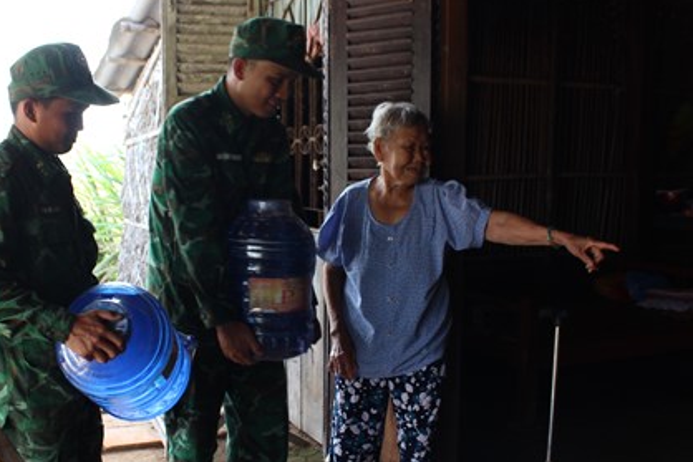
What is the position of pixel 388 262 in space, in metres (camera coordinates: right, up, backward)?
(0.16, -0.12, -3.12)

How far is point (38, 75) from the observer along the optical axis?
2.16 metres

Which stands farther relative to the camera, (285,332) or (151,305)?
(285,332)

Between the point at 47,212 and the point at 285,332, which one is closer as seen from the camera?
the point at 47,212

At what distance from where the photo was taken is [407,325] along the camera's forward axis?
3.09 metres

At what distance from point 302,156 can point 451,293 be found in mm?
1852

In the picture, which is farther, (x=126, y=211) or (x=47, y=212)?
(x=126, y=211)

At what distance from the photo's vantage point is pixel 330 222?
320cm

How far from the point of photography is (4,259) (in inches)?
81.4

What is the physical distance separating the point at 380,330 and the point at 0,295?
5.01 feet

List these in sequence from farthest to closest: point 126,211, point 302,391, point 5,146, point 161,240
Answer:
point 126,211, point 302,391, point 161,240, point 5,146

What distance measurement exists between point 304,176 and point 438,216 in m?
2.12

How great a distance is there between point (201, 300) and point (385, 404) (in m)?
0.96

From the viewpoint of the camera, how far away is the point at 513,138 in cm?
609

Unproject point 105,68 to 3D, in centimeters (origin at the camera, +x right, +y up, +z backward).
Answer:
(-245, 165, -809)

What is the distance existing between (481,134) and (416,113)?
3.05 meters

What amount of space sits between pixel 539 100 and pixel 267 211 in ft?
12.5

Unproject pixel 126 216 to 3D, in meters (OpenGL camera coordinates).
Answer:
(-1.91, 0.13, -6.87)

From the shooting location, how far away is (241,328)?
2.75 metres

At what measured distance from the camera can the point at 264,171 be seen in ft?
9.73

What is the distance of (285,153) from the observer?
3032 millimetres

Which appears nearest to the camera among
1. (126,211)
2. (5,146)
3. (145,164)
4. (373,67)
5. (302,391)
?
(5,146)

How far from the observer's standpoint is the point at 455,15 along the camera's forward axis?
11.2 ft
